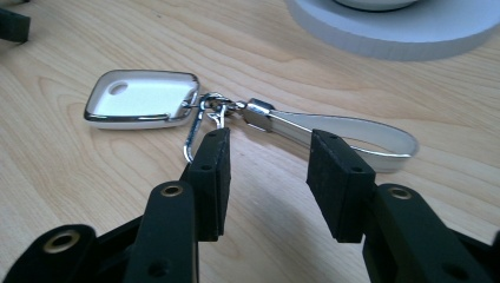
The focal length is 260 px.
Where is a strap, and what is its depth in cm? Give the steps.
Position in the image: (294, 125)
Endpoints: (251, 100), (408, 157)
Span in the image = √((408 − 251)² + (157 − 100)²) = 167 px
Real span ≈ 8.3 cm
Distance = focal length × real span ÷ span in the image = 260 × 8.3 ÷ 167 = 12.9 cm
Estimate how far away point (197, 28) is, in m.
0.21
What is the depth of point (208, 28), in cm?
21.4
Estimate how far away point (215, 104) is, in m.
0.16
